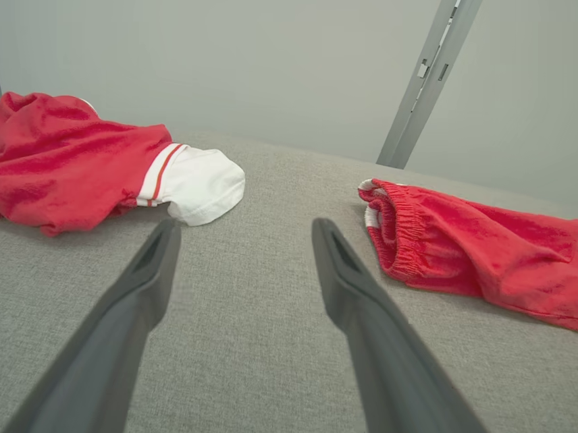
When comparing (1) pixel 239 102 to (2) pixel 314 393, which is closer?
(2) pixel 314 393

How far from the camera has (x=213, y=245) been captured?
27.9 centimetres

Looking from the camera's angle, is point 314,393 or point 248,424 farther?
point 314,393

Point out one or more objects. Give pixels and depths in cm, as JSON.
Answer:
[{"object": "shorts", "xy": [499, 262], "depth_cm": 28.2}]

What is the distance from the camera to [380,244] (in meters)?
0.32

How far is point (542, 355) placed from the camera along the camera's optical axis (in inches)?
10.80

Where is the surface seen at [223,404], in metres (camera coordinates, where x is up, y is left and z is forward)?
(-0.110, 0.038, 0.189)

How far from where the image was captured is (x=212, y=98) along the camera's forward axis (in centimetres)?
76.1

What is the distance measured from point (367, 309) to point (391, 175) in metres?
0.46

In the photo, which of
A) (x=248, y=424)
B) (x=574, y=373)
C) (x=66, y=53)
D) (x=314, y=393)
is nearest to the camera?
(x=248, y=424)

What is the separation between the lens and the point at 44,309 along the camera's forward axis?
0.645 ft

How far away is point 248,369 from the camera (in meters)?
0.21

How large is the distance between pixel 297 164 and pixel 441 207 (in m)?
0.20

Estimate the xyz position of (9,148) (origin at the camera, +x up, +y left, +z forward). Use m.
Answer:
(0.060, 0.241, 0.247)

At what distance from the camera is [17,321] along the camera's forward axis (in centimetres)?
18.6

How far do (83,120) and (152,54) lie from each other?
1.622 ft

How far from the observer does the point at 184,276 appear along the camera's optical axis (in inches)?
9.69

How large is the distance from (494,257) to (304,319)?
0.16 metres
